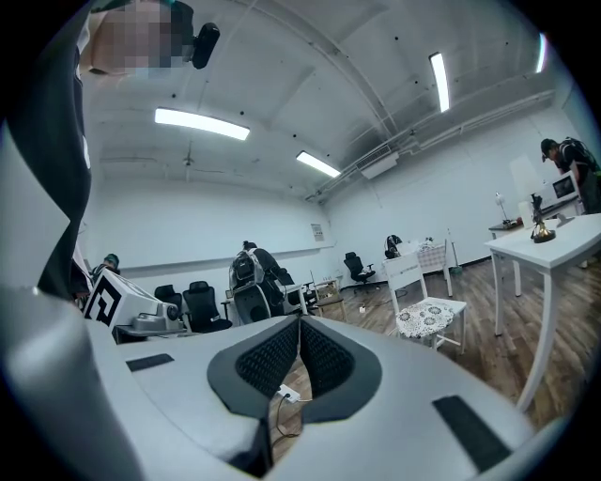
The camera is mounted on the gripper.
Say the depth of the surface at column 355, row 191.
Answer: 403.1 centimetres
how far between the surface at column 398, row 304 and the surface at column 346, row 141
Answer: 353.9 centimetres
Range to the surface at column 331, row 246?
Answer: 452.4 centimetres
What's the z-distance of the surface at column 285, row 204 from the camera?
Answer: 377.0 centimetres
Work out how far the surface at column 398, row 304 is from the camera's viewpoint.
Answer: 197.4 centimetres
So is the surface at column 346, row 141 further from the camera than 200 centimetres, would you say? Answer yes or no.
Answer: yes
